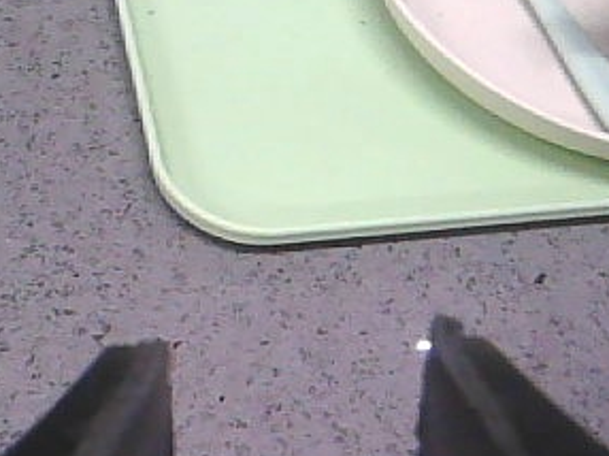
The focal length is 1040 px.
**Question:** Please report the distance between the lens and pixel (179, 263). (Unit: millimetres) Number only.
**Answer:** 329

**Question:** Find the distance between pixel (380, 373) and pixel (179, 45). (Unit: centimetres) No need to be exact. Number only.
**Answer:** 15

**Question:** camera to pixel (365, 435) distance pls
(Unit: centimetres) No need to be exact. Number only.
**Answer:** 31

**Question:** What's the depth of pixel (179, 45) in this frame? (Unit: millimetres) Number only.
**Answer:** 388

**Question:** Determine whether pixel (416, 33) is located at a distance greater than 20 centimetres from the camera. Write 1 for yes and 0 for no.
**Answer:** 1

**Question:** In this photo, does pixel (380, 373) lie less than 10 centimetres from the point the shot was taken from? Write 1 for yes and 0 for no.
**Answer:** 0

